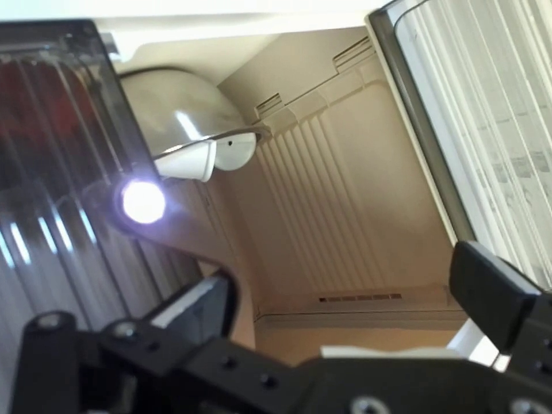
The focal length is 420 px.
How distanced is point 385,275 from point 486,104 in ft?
0.62

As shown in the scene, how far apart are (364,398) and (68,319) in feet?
0.23

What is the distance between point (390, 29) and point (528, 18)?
0.07 meters

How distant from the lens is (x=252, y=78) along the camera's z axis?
39.3cm

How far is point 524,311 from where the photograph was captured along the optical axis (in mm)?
125

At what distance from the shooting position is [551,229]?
276 millimetres

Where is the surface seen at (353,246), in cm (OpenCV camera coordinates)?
(7.5, 3.8, 41.5)

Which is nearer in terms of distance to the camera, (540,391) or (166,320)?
(540,391)

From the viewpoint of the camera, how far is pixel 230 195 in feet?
1.57

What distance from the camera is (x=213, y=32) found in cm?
18.7

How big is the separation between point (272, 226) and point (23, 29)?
35.6 centimetres

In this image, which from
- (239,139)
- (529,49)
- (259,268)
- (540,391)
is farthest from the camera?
(259,268)

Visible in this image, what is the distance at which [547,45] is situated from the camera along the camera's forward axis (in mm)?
247

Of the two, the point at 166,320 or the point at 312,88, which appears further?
the point at 312,88

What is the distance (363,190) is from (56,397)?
0.33m

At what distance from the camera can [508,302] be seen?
0.430ft

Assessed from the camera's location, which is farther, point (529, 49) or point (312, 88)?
point (312, 88)

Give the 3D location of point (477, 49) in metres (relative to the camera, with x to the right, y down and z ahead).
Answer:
(0.121, -0.095, 0.260)

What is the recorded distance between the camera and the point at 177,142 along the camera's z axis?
11.29 inches

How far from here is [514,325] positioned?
129mm

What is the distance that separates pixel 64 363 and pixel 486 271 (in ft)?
0.41

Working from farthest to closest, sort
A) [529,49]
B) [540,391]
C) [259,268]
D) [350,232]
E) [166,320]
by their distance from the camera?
[259,268]
[350,232]
[529,49]
[166,320]
[540,391]

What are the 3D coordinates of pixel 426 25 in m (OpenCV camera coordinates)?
(0.093, -0.113, 0.267)
